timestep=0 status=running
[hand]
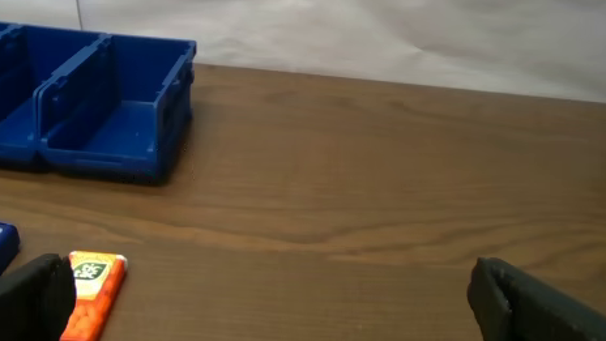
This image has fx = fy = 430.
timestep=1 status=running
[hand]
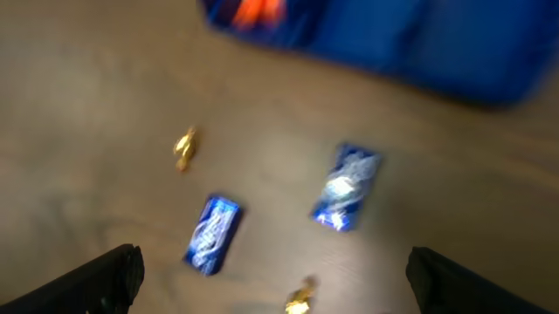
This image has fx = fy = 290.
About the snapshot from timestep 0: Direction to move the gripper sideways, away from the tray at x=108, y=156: right.
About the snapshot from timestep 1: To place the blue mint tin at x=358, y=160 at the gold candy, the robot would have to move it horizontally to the left in the image.
